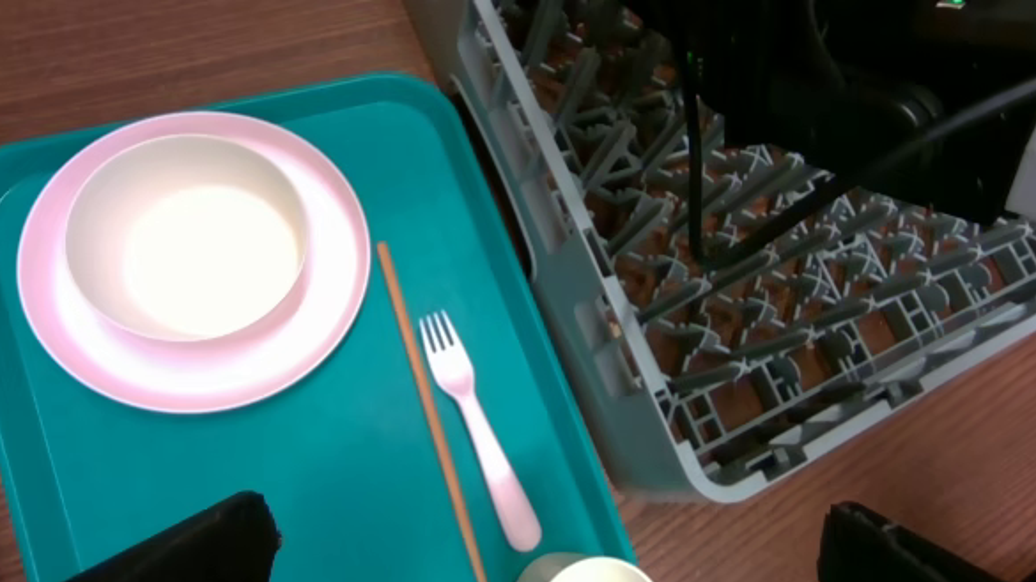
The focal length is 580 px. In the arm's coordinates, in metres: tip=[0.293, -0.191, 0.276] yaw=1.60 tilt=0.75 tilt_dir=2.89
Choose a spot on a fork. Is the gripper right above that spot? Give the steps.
Fork: at (450, 365)
Going straight down, the gripper lands at: (432, 482)
Offset right in the image ≈ 0.006 m
Offset up in the image ≈ 0.073 m
Image right, in the arm's axes = (cos(yaw), sin(yaw)) = (cos(1.60), sin(1.60)) = (-0.029, 1.000)
Image up, in the arm's axes = (-sin(yaw), cos(yaw)) = (-1.000, -0.029)
Move = offset right * image right + offset up * image up = 0.006 * (-0.029, 1.000) + 0.073 * (-1.000, -0.029) = (-0.073, 0.004) m
New position = tip + move = (0.293, -0.191) + (-0.073, 0.004) = (0.220, -0.187) m
Distance to move = sqrt((-0.073)^2 + 0.004^2) = 0.073 m
Lined up (within 0.02 m)? 0.073 >= 0.02, so no
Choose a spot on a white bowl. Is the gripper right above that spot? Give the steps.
White bowl: at (186, 222)
Going straight down, the gripper lands at: (432, 482)
Offset right in the image ≈ -0.159 m
Offset up in the image ≈ 0.153 m
Image right, in the arm's axes = (cos(yaw), sin(yaw)) = (cos(1.60), sin(1.60)) = (-0.029, 1.000)
Image up, in the arm's axes = (-sin(yaw), cos(yaw)) = (-1.000, -0.029)
Move = offset right * image right + offset up * image up = -0.159 * (-0.029, 1.000) + 0.153 * (-1.000, -0.029) = (-0.148, -0.163) m
New position = tip + move = (0.293, -0.191) + (-0.148, -0.163) = (0.145, -0.354) m
Distance to move = sqrt((-0.148)^2 + (-0.163)^2) = 0.220 m
Lined up (within 0.02 m)? 0.220 >= 0.02, so no
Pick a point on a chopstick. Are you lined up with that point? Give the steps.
Chopstick: at (383, 248)
Going straight down, the gripper lands at: (432, 482)
Offset right in the image ≈ -0.041 m
Offset up in the image ≈ 0.147 m
Image right, in the arm's axes = (cos(yaw), sin(yaw)) = (cos(1.60), sin(1.60)) = (-0.029, 1.000)
Image up, in the arm's axes = (-sin(yaw), cos(yaw)) = (-1.000, -0.029)
Move = offset right * image right + offset up * image up = -0.041 * (-0.029, 1.000) + 0.147 * (-1.000, -0.029) = (-0.146, -0.045) m
New position = tip + move = (0.293, -0.191) + (-0.146, -0.045) = (0.147, -0.236) m
Distance to move = sqrt((-0.146)^2 + (-0.045)^2) = 0.153 m
Lined up (within 0.02 m)? 0.153 >= 0.02, so no
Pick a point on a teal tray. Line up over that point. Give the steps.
Teal tray: at (115, 467)
Going straight down, the gripper lands at: (432, 482)
Offset right in the image ≈ -0.175 m
Offset up in the image ≈ 0.006 m
Image right, in the arm's axes = (cos(yaw), sin(yaw)) = (cos(1.60), sin(1.60)) = (-0.029, 1.000)
Image up, in the arm's axes = (-sin(yaw), cos(yaw)) = (-1.000, -0.029)
Move = offset right * image right + offset up * image up = -0.175 * (-0.029, 1.000) + 0.006 * (-1.000, -0.029) = (-0.001, -0.175) m
New position = tip + move = (0.293, -0.191) + (-0.001, -0.175) = (0.292, -0.366) m
Distance to move = sqrt((-0.001)^2 + (-0.175)^2) = 0.175 m
Lined up before the move (within 0.02 m)? 0.175 >= 0.02, so no
